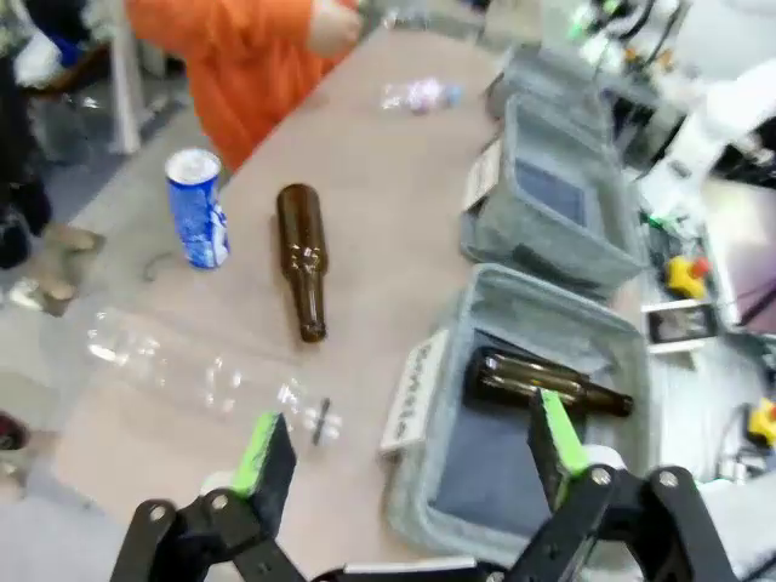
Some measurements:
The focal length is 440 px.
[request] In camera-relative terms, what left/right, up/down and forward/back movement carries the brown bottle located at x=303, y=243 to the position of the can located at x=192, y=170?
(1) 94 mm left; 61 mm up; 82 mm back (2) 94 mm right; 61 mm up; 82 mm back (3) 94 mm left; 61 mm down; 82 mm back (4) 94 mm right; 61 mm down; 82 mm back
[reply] 1
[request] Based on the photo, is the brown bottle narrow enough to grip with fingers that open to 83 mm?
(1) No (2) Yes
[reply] 2
